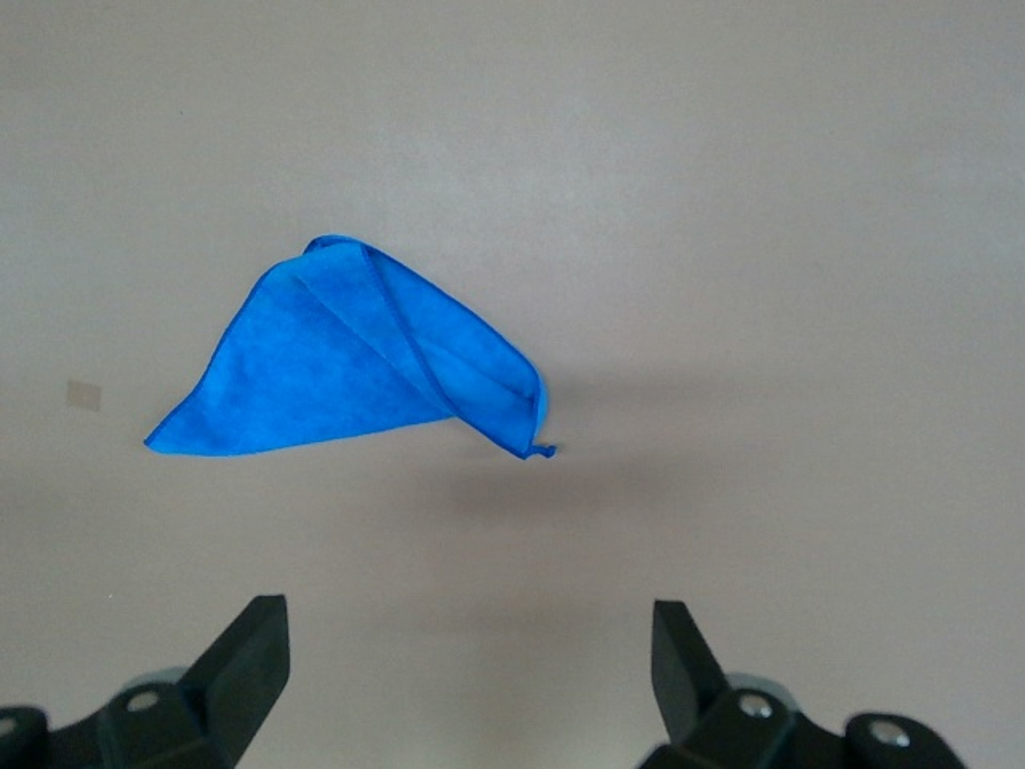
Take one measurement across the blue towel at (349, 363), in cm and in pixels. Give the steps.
Actual span ≈ 17.2 cm
Endpoints: (349, 437), (351, 240)
Span in pixels = √((351 − 349)² + (437 − 240)²) = 197 px
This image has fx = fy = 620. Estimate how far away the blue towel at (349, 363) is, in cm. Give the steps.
Distance = focal length × actual span / span in pixels = 620 × 17.2 / 197 = 54.1 cm
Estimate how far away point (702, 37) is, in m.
0.499
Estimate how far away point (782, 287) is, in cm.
53.4
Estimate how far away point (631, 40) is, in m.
0.499
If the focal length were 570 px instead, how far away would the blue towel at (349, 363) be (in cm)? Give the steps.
Distance = focal length × actual span / span in pixels = 570 × 17.2 / 197 = 49.8 cm
